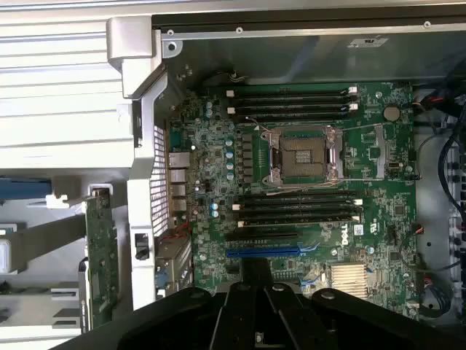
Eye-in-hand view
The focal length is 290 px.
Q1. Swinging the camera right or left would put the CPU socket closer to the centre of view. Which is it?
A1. right

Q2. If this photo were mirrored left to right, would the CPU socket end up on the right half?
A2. no

